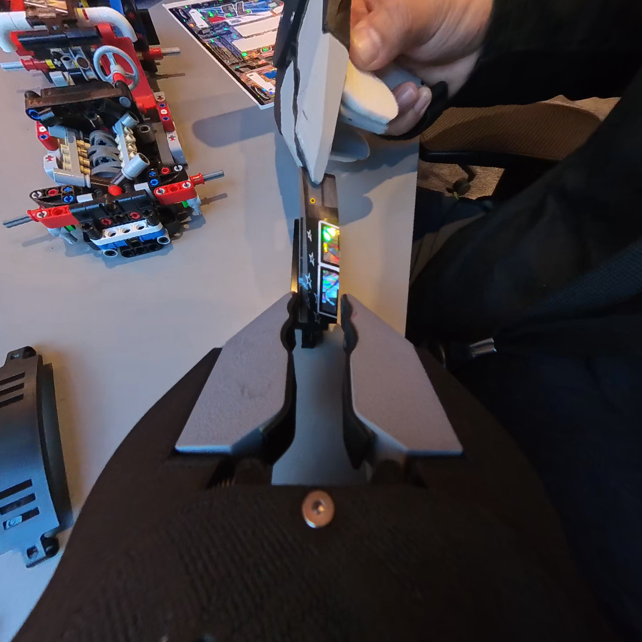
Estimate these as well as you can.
nearer to lens (the spot at pixel (206, 361) / the spot at pixel (479, 204)): The spot at pixel (206, 361).
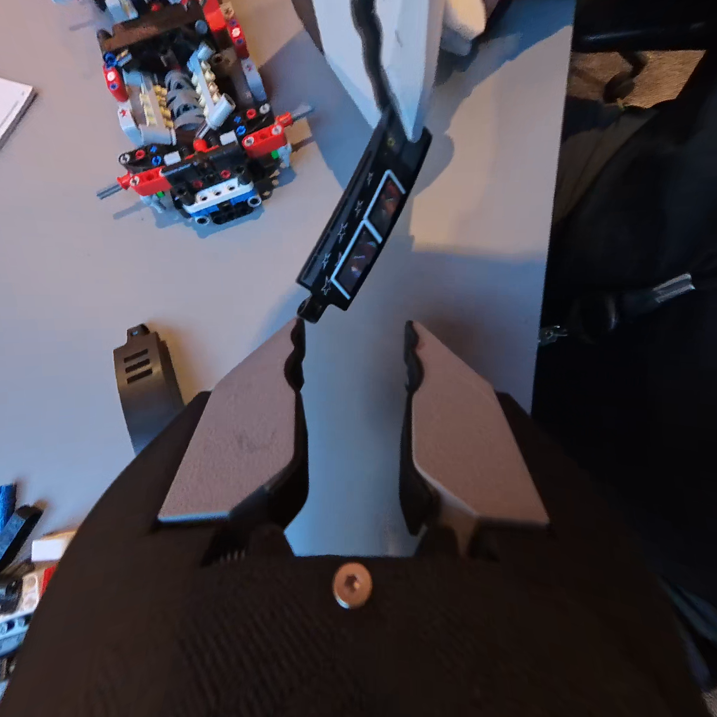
nearer to lens (the spot at pixel (95, 472) / the spot at pixel (72, 663)): The spot at pixel (72, 663).
